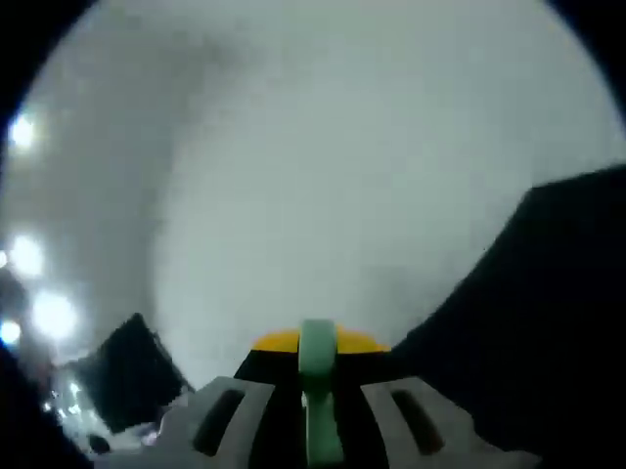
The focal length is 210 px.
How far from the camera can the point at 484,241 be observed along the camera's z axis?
40.4 cm

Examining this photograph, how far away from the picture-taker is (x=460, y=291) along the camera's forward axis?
415 mm

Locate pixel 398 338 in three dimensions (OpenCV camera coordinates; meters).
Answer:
(0.251, 0.306, 0.537)

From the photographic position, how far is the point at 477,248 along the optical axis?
41.6 centimetres

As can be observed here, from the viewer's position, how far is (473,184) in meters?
0.395

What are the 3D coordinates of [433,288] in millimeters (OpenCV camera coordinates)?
(321, 139, 485)

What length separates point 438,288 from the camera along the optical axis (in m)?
0.479

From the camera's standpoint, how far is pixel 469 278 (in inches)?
16.14

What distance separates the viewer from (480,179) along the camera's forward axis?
0.383m

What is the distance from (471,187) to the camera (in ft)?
1.310
